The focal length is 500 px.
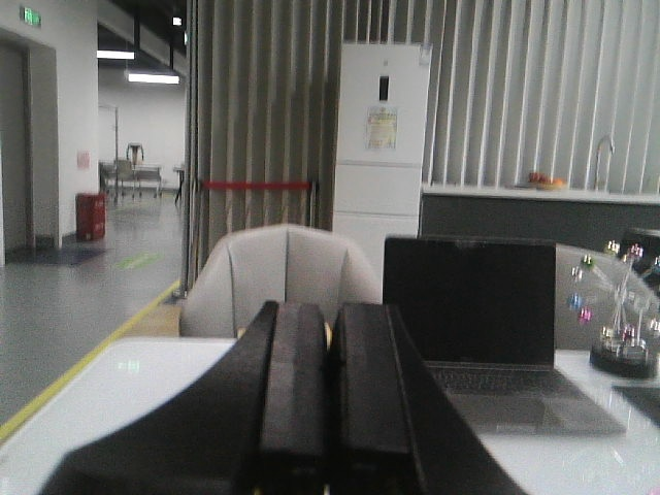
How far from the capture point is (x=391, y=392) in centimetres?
8.3

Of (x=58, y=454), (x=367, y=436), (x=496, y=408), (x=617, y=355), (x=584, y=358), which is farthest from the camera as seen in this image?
(x=584, y=358)

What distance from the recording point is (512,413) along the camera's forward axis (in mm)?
690

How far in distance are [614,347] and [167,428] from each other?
0.995 m

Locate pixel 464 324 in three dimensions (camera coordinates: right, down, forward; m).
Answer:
(0.228, 0.170, 0.865)

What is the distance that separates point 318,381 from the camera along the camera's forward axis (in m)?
0.088

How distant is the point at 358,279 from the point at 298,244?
0.183 m

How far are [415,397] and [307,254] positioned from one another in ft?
3.823

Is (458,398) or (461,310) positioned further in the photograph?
(461,310)

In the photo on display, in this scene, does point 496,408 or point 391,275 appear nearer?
point 496,408

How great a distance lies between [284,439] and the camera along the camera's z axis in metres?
0.073

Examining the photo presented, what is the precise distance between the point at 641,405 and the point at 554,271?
23.6 centimetres

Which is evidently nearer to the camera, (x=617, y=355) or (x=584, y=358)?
(x=617, y=355)

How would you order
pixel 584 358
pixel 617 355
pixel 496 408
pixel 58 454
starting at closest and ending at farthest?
pixel 58 454 < pixel 496 408 < pixel 617 355 < pixel 584 358

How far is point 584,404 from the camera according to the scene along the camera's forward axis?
2.372 feet

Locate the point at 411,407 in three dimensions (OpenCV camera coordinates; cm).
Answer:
(1.3, 2.9, 8.0)

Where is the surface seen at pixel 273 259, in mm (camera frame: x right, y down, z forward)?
(-140, 85, 1242)

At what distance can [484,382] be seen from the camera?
0.789 metres

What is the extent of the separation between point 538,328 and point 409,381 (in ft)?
2.844

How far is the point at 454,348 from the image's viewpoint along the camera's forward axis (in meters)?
0.864

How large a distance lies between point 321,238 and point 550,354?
580 mm

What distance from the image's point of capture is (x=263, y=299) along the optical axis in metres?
1.211

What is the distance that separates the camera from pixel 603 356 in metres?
0.882
